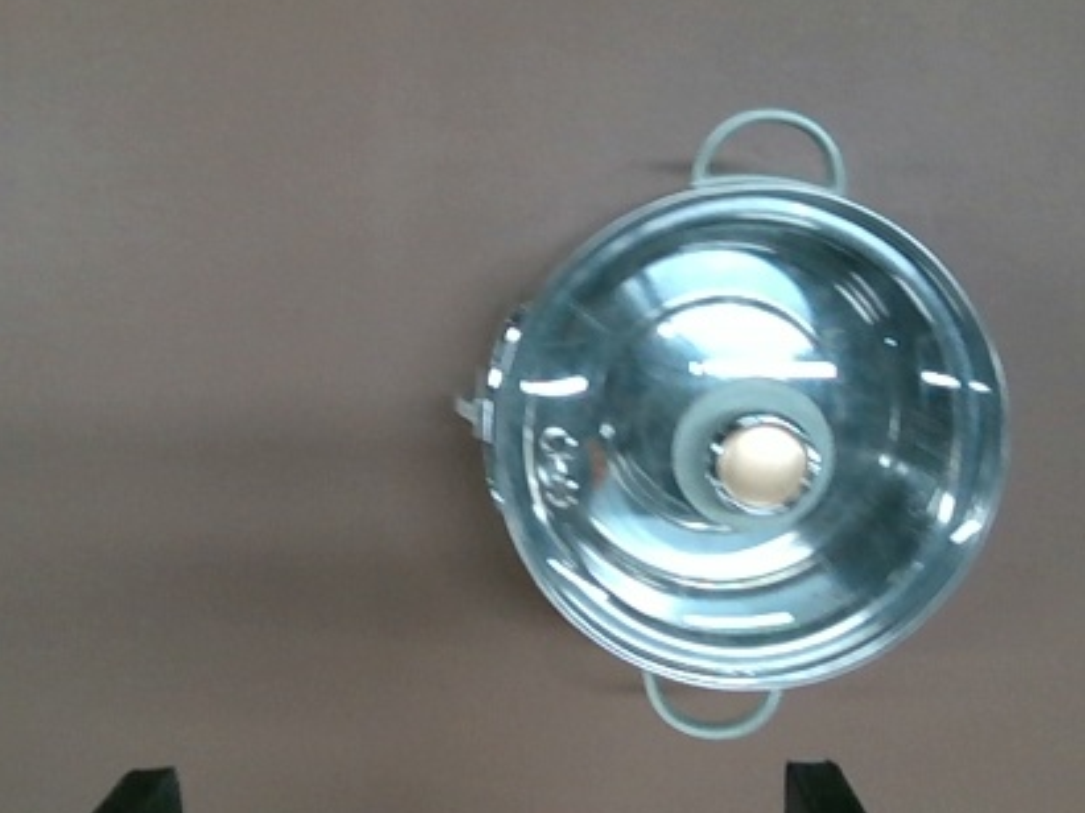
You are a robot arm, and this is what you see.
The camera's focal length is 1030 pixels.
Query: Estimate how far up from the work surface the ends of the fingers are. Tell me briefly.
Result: To bring its tips level with the work surface, the hand must descend 457 mm.
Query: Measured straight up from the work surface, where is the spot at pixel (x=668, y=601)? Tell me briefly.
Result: Relative to the work surface, the height of the spot at pixel (x=668, y=601) is 79 mm.
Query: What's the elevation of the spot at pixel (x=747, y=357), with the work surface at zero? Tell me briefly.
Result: The spot at pixel (x=747, y=357) is 45 mm above the work surface.
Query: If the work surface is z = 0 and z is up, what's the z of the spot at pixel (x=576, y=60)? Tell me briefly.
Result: Relative to the work surface, the height of the spot at pixel (x=576, y=60) is 0 mm.
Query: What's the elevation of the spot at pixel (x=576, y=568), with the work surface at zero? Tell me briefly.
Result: Measured up from the work surface, the spot at pixel (x=576, y=568) is at 121 mm.
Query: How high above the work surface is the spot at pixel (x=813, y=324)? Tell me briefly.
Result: Relative to the work surface, the height of the spot at pixel (x=813, y=324) is 50 mm.
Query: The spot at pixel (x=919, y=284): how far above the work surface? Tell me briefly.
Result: Measured up from the work surface, the spot at pixel (x=919, y=284) is at 129 mm.
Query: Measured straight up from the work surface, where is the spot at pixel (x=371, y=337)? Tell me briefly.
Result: The spot at pixel (x=371, y=337) is 0 mm above the work surface.
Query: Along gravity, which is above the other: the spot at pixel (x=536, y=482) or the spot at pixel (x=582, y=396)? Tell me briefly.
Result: The one that's higher is the spot at pixel (x=536, y=482).
